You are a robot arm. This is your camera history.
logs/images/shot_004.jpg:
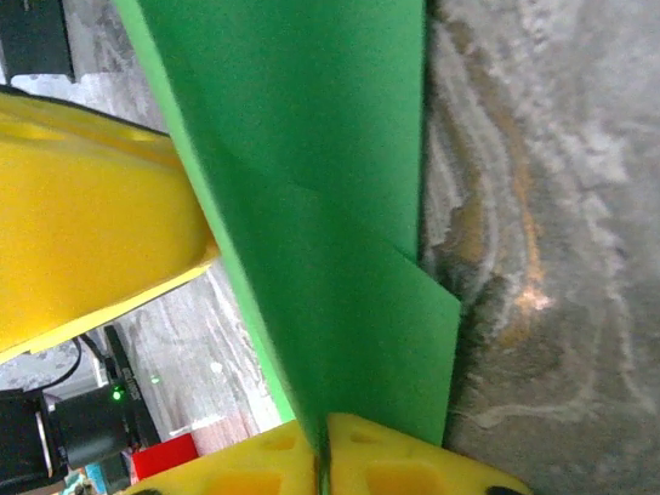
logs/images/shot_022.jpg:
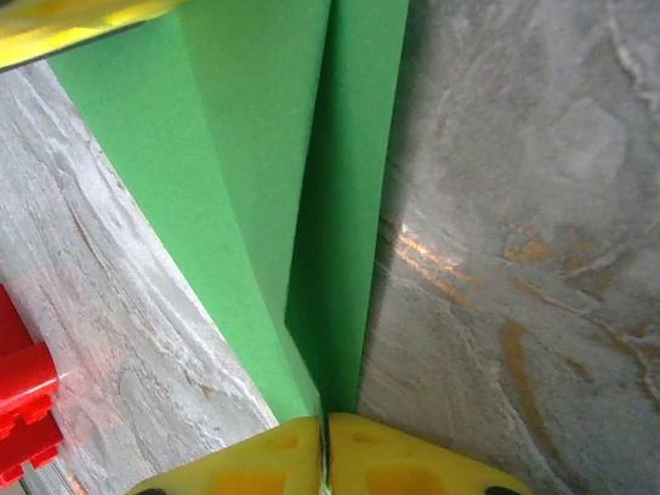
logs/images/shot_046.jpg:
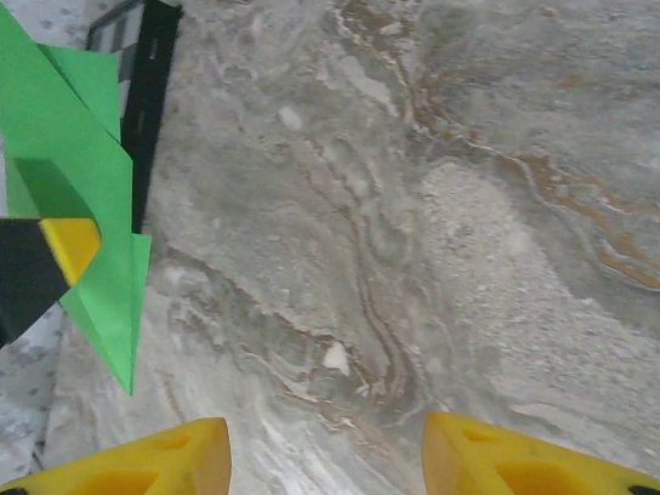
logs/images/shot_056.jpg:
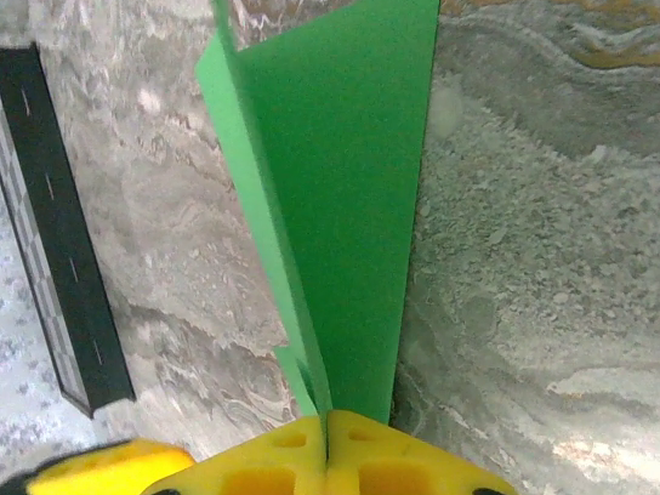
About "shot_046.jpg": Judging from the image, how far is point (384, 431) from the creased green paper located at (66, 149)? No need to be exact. Straight line: 9 inches.
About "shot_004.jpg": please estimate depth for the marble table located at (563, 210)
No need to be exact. The camera is 2 inches from the marble table located at (563, 210).
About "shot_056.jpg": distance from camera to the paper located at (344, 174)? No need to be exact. It's about 6 inches away.
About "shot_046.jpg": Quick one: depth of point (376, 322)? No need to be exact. Looks like 11 inches.
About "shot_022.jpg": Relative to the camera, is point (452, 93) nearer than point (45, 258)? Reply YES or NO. YES.
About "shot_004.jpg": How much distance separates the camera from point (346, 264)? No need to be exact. About 3 inches.
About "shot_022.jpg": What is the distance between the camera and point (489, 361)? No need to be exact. Estimated at 3 inches.
